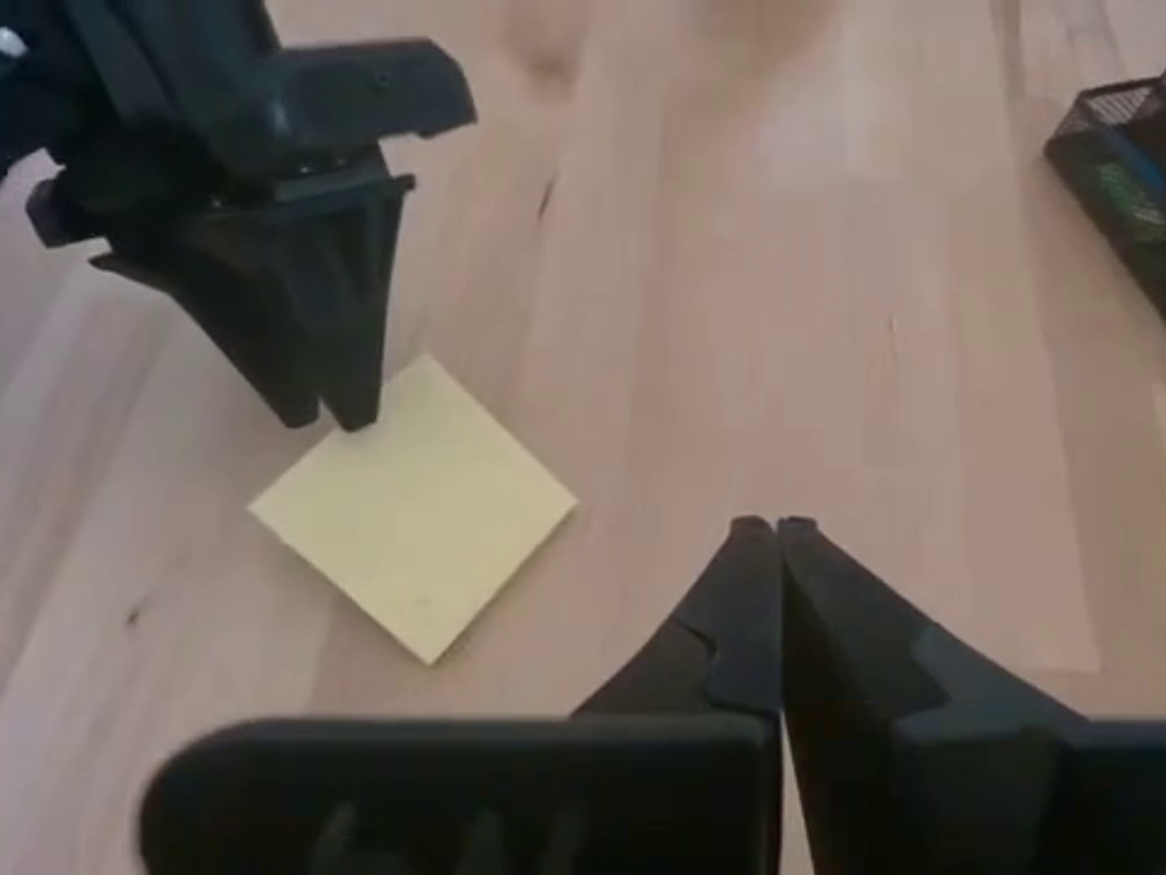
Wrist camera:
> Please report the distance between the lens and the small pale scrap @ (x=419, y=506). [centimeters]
27.0 cm or so.
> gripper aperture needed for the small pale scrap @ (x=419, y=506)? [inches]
I'd estimate 3.0 in.
